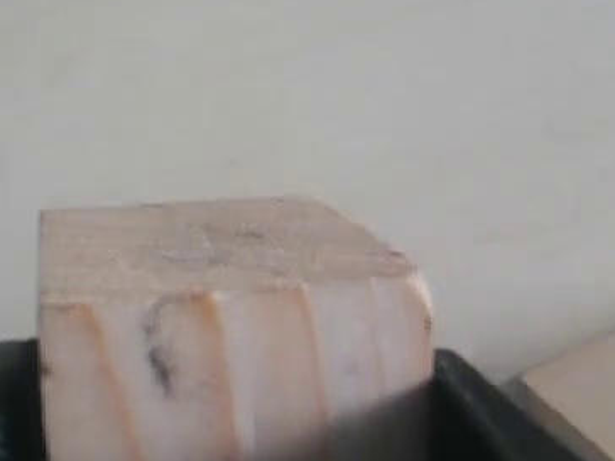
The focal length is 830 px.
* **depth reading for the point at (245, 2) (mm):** 211
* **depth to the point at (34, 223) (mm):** 213
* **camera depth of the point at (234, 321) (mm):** 97
